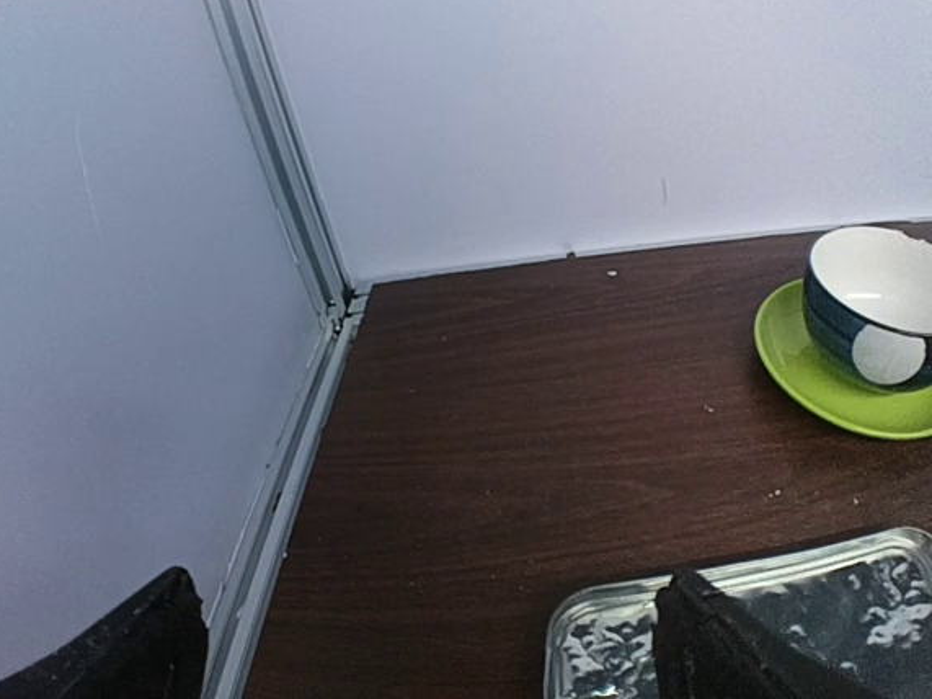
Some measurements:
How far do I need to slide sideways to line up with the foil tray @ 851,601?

My estimate is 7.2 inches right.

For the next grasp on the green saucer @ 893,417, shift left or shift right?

The green saucer @ 893,417? right.

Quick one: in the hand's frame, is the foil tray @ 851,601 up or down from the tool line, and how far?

Move 3.6 inches down.

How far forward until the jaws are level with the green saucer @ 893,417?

Looks like 4.8 inches.

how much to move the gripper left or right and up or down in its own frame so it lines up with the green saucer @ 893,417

You'd move 10.2 inches right and 2.1 inches down.

